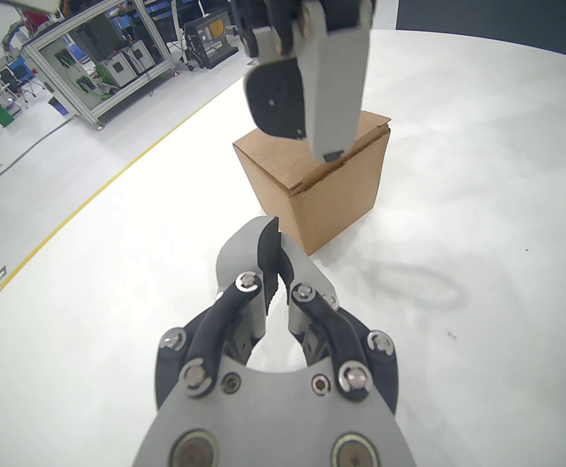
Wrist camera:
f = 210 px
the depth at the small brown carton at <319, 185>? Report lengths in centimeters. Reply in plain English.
It's about 13.0cm away.

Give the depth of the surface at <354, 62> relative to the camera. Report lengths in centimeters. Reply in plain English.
Depth: 7.1cm.

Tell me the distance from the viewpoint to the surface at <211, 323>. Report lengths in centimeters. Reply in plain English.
6.9cm from the camera.

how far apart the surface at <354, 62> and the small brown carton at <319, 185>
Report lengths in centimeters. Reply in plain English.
It comes to 6.6cm.

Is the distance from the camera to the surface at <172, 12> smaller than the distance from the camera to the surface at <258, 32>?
No

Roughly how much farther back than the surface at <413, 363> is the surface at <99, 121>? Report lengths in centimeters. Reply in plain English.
Estimated 211.8cm.

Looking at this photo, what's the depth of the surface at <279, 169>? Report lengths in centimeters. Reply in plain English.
Somewhere near 13.0cm.

